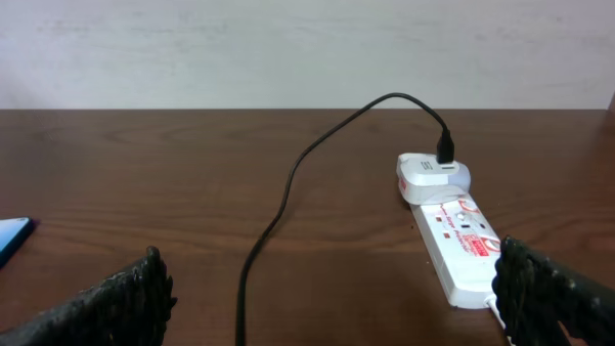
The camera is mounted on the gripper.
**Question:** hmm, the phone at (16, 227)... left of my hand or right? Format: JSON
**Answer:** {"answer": "left"}

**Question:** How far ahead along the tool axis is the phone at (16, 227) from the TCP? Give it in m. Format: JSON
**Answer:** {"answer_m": 0.198}

